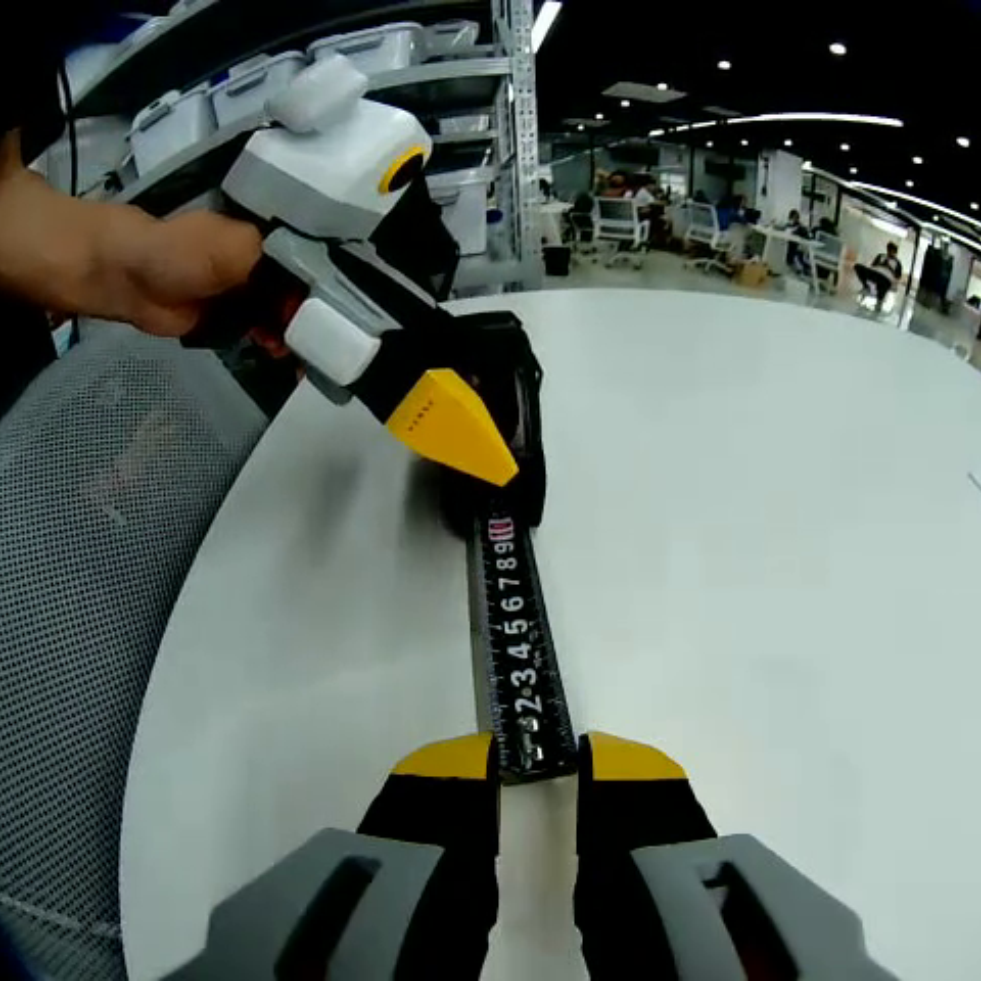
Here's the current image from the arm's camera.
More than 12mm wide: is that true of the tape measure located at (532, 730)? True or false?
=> true
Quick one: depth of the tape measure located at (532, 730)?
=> 108mm
